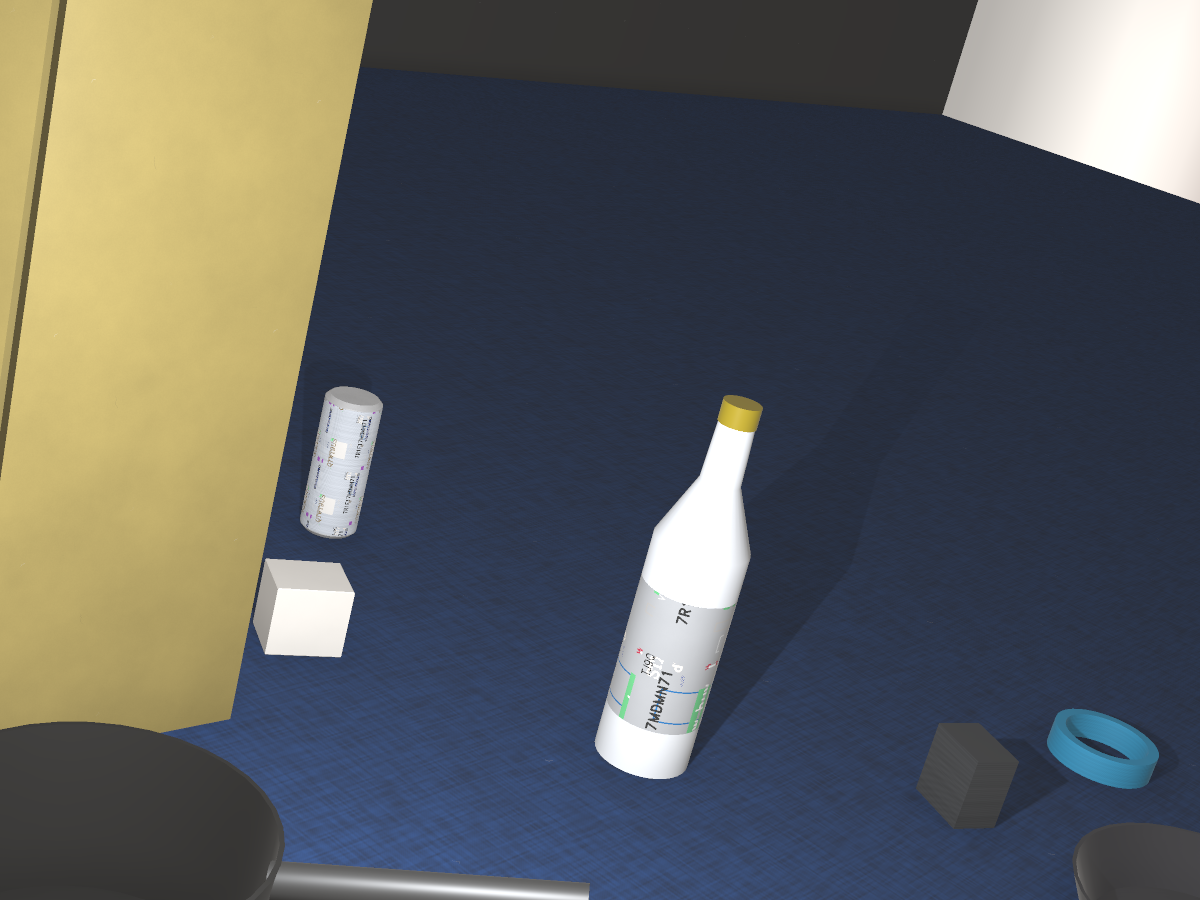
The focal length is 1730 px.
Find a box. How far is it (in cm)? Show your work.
Pixel: (303, 608)
Endpoints: (300, 655), (306, 561)
Size in pixels = sqrt((306 - 300)^2 + (655 - 561)^2) = 94 px
Actual size ≈ 7.5 cm
Distance from the camera = focal length * actual size / size in pixels = 1730 * 7.5 / 94 = 138.0 cm
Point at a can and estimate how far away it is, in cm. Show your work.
Pixel: (341, 462)
Endpoints: (325, 537), (356, 388)
Size in pixels = sqrt((356 - 325)^2 + (537 - 388)^2) = 152 px
Actual size ≈ 14.1 cm
Distance from the camera = focal length * actual size / size in pixels = 1730 * 14.1 / 152 = 160.5 cm
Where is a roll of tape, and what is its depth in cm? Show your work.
Pixel: (1097, 760)
Endpoints: (1051, 728), (1153, 769)
Size in pixels = sqrt((1153 - 1051)^2 + (769 - 728)^2) = 110 px
Actual size ≈ 9.3 cm
Distance from the camera = focal length * actual size / size in pixels = 1730 * 9.3 / 110 = 146.3 cm
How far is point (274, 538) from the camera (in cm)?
157.2
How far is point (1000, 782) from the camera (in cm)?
138.2
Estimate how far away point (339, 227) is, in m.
2.650
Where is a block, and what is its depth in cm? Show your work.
Pixel: (967, 775)
Endpoints: (949, 824), (983, 728)
Size in pixels = sqrt((983 - 949)^2 + (824 - 728)^2) = 102 px
Actual size ≈ 8.3 cm
Distance from the camera = focal length * actual size / size in pixels = 1730 * 8.3 / 102 = 140.8 cm
